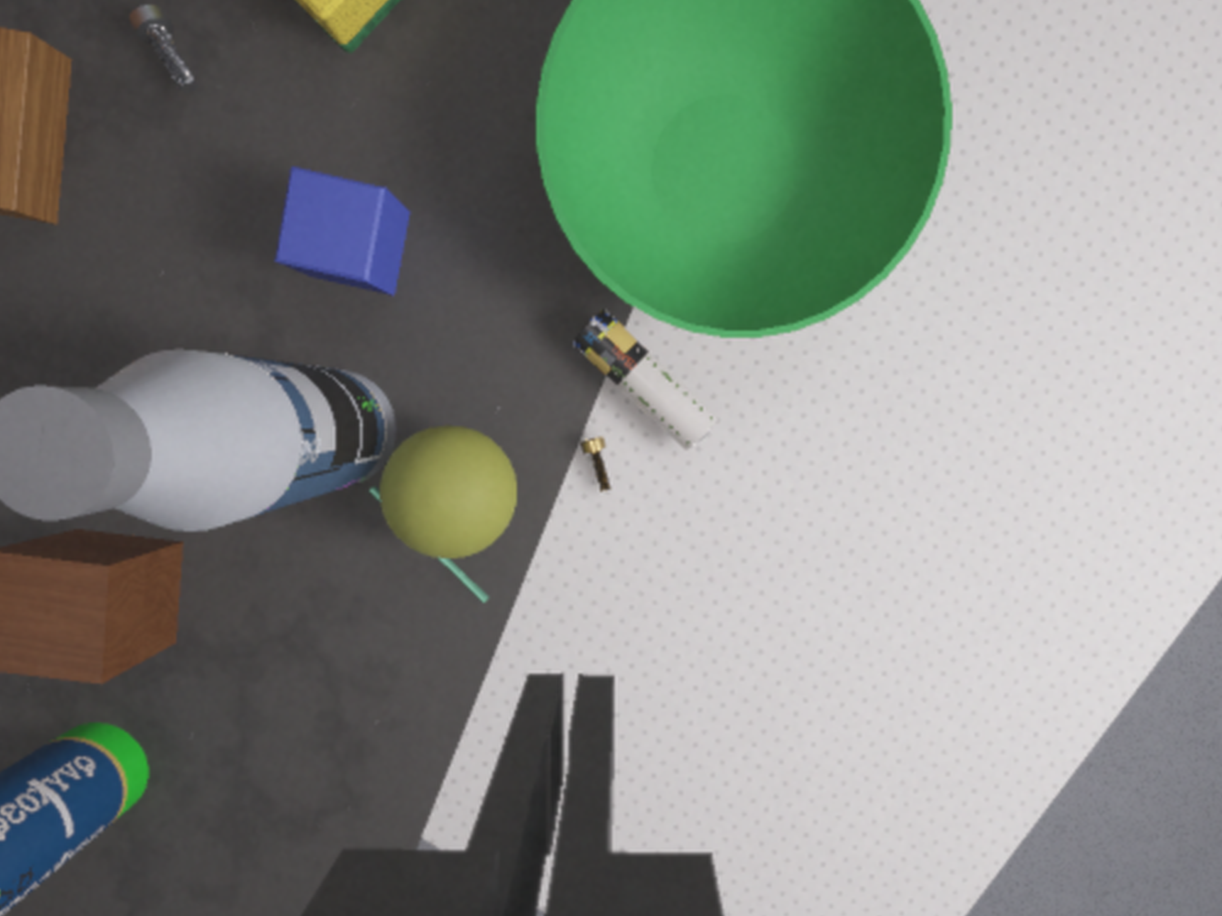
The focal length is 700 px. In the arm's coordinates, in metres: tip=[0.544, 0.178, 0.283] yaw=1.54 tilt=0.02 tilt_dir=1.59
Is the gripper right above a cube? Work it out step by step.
Cube: at (79, 603)
Where the gripper would land: (592, 534)
Offset right in the picture ≈ -0.206 m
Offset up in the picture ≈ -0.019 m
Picture right, in the arm's axes = (cos(yaw), sin(yaw)) = (cos(1.54), sin(1.54)) = (0.031, 1.000)
Picture up, in the arm's axes = (-sin(yaw), cos(yaw)) = (-1.000, 0.031)
Move = offset right · picture right + offset up · picture up = -0.206 · (0.031, 1.000) + (-0.019) · (-1.000, 0.031) = (0.013, -0.207) m
New position = tip + move = (0.544, 0.178) + (0.013, -0.207) = (0.557, -0.029) m
Distance to move = √(0.013² + (-0.207)²) = 0.207 m
Lined up (within 0.02 m)? 0.207 ≥ 0.02, so no
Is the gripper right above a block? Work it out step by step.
Block: at (341, 231)
Where the gripper would land: (592, 534)
Offset right in the picture ≈ -0.100 m
Offset up in the picture ≈ 0.129 m
Picture right, in the arm's axes = (cos(yaw), sin(yaw)) = (cos(1.54), sin(1.54)) = (0.031, 1.000)
Picture up, in the arm's axes = (-sin(yaw), cos(yaw)) = (-1.000, 0.031)
Move = offset right · picture right + offset up · picture up = -0.100 · (0.031, 1.000) + 0.129 · (-1.000, 0.031) = (-0.132, -0.096) m
New position = tip + move = (0.544, 0.178) + (-0.132, -0.096) = (0.412, 0.082) m
Distance to move = √((-0.132)² + (-0.096)²) = 0.163 m
Lined up (within 0.02 m)? 0.163 ≥ 0.02, so no
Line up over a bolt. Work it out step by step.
Bolt: at (598, 461)
Where the gripper would land: (592, 534)
Offset right in the picture ≈ 0.003 m
Offset up in the picture ≈ 0.035 m
Picture right, in the arm's axes = (cos(yaw), sin(yaw)) = (cos(1.54), sin(1.54)) = (0.031, 1.000)
Picture up, in the arm's axes = (-sin(yaw), cos(yaw)) = (-1.000, 0.031)
Move = offset right · picture right + offset up · picture up = 0.003 · (0.031, 1.000) + 0.035 · (-1.000, 0.031) = (-0.035, 0.004) m
New position = tip + move = (0.544, 0.178) + (-0.035, 0.004) = (0.509, 0.182) m
Distance to move = √((-0.035)² + 0.004²) = 0.035 m
Lined up before the move (within 0.02 m)? 0.035 ≥ 0.02, so no
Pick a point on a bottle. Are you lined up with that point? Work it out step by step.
Bottle: at (187, 439)
Where the gripper would land: (592, 534)
Offset right in the picture ≈ -0.103 m
Offset up in the picture ≈ 0.052 m
Picture right, in the arm's axes = (cos(yaw), sin(yaw)) = (cos(1.54), sin(1.54)) = (0.031, 1.000)
Picture up, in the arm's axes = (-sin(yaw), cos(yaw)) = (-1.000, 0.031)
Move = offset right · picture right + offset up · picture up = -0.103 · (0.031, 1.000) + 0.052 · (-1.000, 0.031) = (-0.055, -0.101) m
New position = tip + move = (0.544, 0.178) + (-0.055, -0.101) = (0.489, 0.077) m
Distance to move = √((-0.055)² + (-0.101)²) = 0.115 m
Lined up (within 0.02 m)? 0.115 ≥ 0.02, so no
